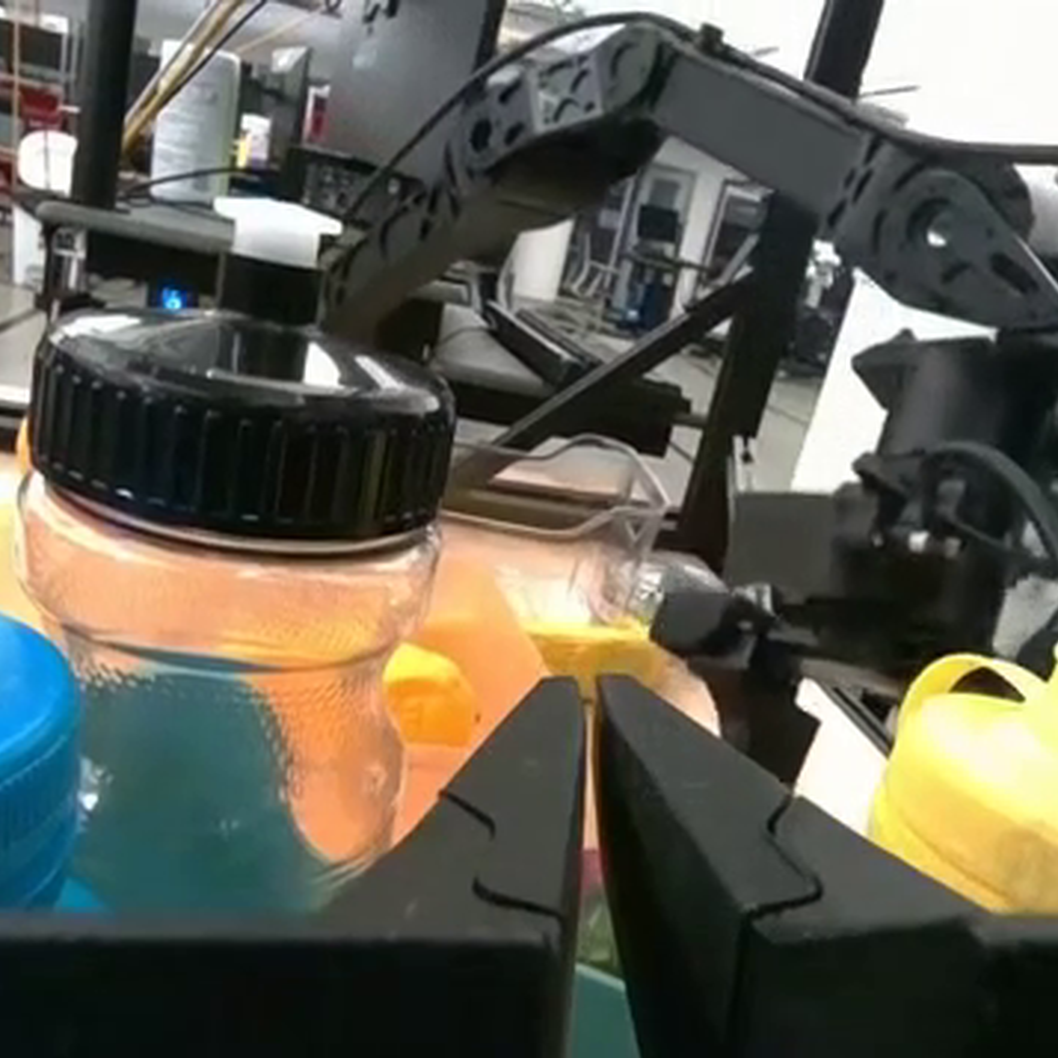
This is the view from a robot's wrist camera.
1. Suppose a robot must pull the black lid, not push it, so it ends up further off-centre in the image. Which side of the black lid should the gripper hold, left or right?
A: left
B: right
A
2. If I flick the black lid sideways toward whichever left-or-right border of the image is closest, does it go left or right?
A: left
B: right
A
